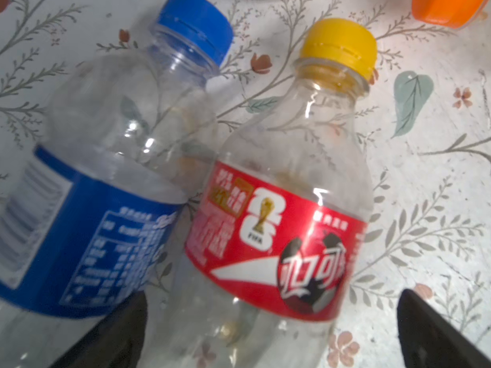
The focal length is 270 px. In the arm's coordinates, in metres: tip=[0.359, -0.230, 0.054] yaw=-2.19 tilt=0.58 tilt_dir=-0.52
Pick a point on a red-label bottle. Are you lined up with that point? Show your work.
Red-label bottle: pixel (281, 229)
Spot straight below the gripper: (273, 272)
Error right in the picture ~ 0.005 m
Error up in the picture ~ 0.028 m
Picture right, in the arm's axes = (cos(yaw), sin(yaw)) = (cos(-2.19), sin(-2.19)) = (-0.580, -0.814)
Picture up, in the arm's axes = (-sin(yaw), cos(yaw)) = (0.814, -0.580)
Move = error right * picture right + error up * picture up = 0.005 * (-0.580, -0.814) + 0.028 * (0.814, -0.580) = (0.020, -0.020) m
Goal = tip + move = (0.359, -0.230) + (0.020, -0.020) = (0.379, -0.250) m
Length of the move = sqrt(0.020**2 + (-0.020)**2) = 0.028 m
Lined up (within 0.02 m)? 0.028 >= 0.02, so no
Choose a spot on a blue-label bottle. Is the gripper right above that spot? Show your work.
Blue-label bottle: pixel (83, 212)
Spot straight below the gripper: (273, 272)
Error right in the picture ~ -0.055 m
Error up in the picture ~ 0.032 m
Picture right, in the arm's axes = (cos(yaw), sin(yaw)) = (cos(-2.19), sin(-2.19)) = (-0.580, -0.814)
Picture up, in the arm's axes = (-sin(yaw), cos(yaw)) = (0.814, -0.580)
Move = error right * picture right + error up * picture up = -0.055 * (-0.580, -0.814) + 0.032 * (0.814, -0.580) = (0.058, 0.026) m
Goal = tip + move = (0.359, -0.230) + (0.058, 0.026) = (0.417, -0.204) m
Length of the move = sqrt(0.058**2 + 0.026**2) = 0.064 m
Lined up (within 0.02 m)? 0.064 >= 0.02, so no
